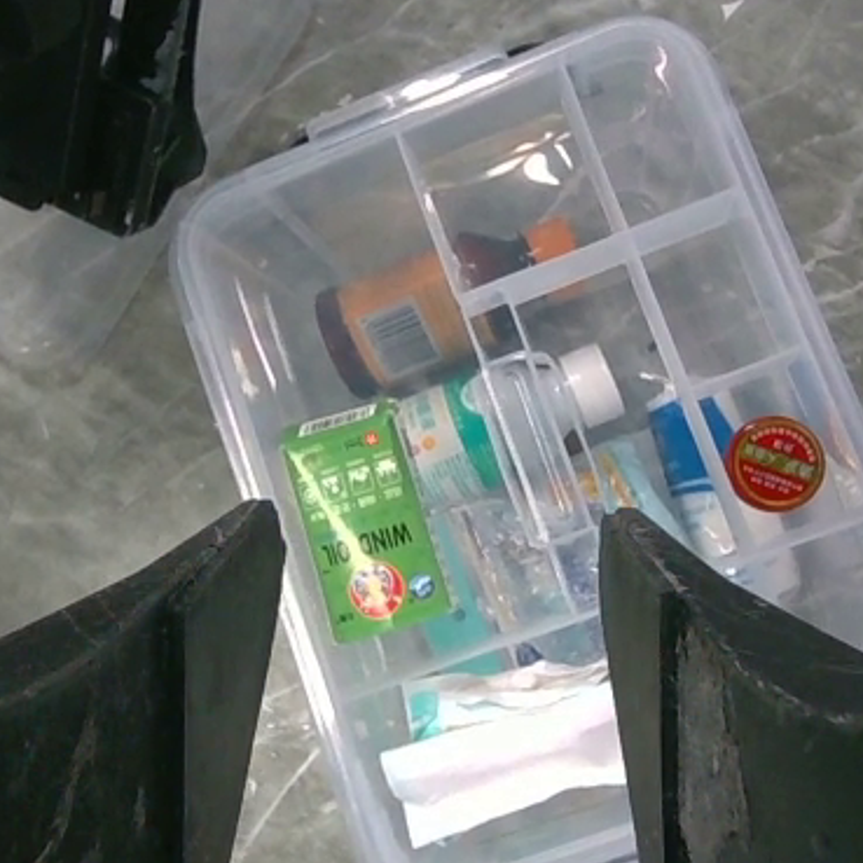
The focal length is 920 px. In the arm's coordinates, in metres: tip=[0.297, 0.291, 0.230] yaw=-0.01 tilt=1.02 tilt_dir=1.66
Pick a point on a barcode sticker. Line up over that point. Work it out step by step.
Barcode sticker: at (398, 335)
Where the gripper would land: (524, 518)
Gap right in the image ≈ -0.034 m
Gap up in the image ≈ 0.050 m
Image right, in the arm's axes = (cos(yaw), sin(yaw)) = (cos(-0.01), sin(-0.01)) = (1.000, -0.010)
Image up, in the arm's axes = (-sin(yaw), cos(yaw)) = (0.010, 1.000)
Move = gap right · image right + gap up · image up = -0.034 · (1.000, -0.010) + 0.050 · (0.010, 1.000) = (-0.034, 0.050) m
New position = tip + move = (0.297, 0.291) + (-0.034, 0.050) = (0.263, 0.341) m
Length of the move = √((-0.034)² + 0.050²) = 0.060 m
Lined up to begin with (within 0.02 m)? 0.060 ≥ 0.02, so no
